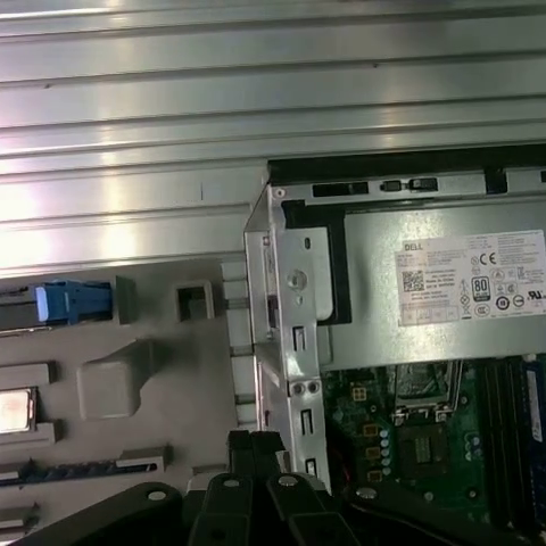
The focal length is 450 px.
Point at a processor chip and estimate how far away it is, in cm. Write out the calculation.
Pixel: (11, 406)
Endpoints: (11, 390), (11, 431)
Span in the image = 431 − 390 = 41 px
True span ≈ 3.1 cm
Distance = focal length × true span ÷ span in the image = 450 × 3.1 ÷ 41 = 34.0 cm
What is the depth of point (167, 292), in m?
0.37
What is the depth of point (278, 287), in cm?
20.9
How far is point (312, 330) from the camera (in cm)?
20.8
